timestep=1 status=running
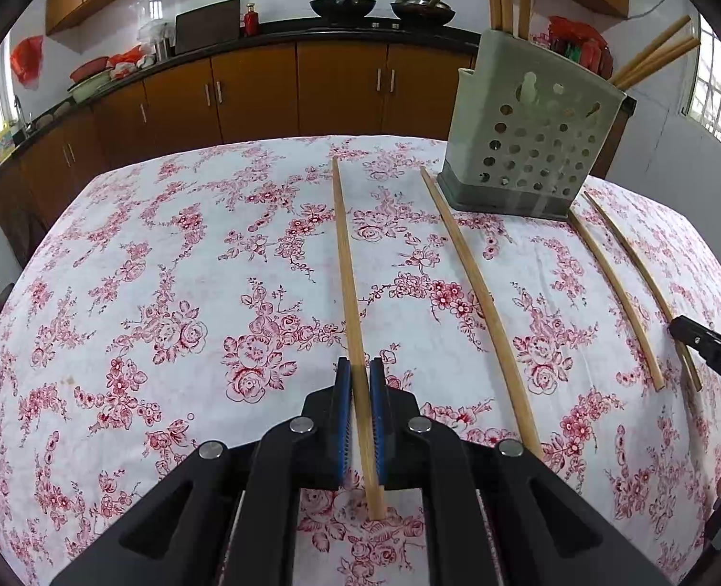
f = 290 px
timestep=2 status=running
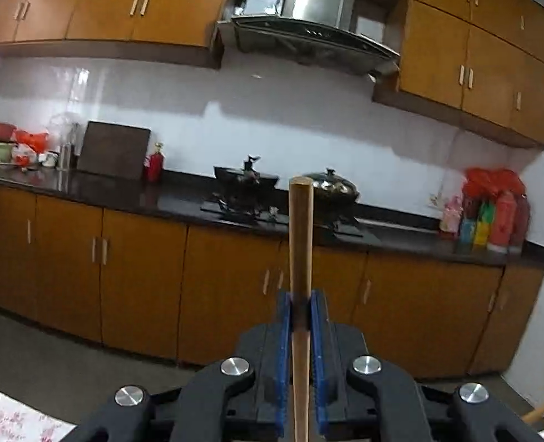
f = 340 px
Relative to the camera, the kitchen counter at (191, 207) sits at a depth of 1.45 meters.
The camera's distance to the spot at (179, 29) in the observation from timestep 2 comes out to 1.37 meters.
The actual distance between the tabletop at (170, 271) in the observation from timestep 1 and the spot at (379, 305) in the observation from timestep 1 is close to 0.14 meters.
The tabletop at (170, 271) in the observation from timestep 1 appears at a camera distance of 0.16 meters.
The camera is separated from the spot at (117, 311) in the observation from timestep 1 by 0.14 meters.
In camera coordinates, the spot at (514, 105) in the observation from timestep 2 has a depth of 1.51 meters.
